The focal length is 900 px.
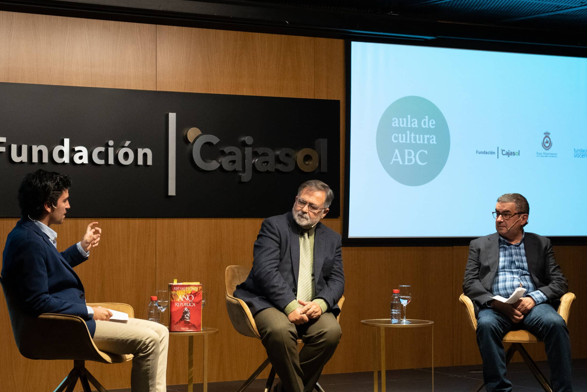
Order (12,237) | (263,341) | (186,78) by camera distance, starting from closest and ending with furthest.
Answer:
(12,237), (263,341), (186,78)

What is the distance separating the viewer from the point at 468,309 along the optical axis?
5.49 m

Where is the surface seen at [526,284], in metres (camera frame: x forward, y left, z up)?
(5.50, -1.43, -0.54)

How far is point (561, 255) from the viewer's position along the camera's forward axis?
24.8 ft

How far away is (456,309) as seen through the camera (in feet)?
23.7

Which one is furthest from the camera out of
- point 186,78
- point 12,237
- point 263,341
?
point 186,78

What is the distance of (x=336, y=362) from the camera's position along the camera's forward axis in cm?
683

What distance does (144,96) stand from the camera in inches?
244

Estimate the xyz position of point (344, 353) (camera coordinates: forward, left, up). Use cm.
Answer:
(686, -39, -121)

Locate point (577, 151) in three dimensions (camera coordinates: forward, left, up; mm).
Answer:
(7570, -2407, 373)

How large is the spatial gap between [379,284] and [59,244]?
2430 mm

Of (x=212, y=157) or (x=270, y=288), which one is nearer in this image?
(x=270, y=288)

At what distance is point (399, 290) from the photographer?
536cm

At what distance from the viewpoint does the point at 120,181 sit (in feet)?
20.0

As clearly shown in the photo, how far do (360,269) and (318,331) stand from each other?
68.9 inches

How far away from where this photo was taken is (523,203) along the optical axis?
5.55 m

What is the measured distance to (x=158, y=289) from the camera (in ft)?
20.5

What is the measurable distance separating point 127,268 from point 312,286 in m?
1.47

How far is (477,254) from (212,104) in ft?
7.07

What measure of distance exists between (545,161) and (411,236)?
55.2 inches

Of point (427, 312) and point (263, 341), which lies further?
point (427, 312)

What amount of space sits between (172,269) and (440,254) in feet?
7.16

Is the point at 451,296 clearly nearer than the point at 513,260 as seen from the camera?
No
